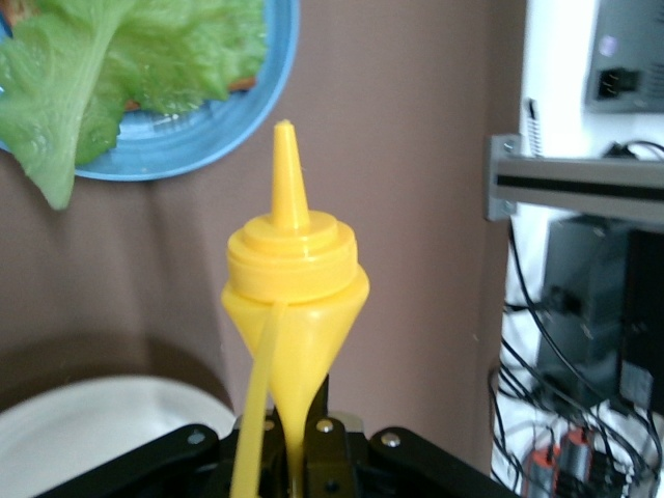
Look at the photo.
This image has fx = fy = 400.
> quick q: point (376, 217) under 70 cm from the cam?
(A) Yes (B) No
A
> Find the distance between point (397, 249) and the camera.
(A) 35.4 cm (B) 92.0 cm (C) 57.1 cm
A
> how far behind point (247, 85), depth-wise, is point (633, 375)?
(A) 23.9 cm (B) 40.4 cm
A
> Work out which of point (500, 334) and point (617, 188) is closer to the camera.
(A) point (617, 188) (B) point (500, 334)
A
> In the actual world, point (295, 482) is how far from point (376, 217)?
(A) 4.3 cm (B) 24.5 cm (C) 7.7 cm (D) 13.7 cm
B
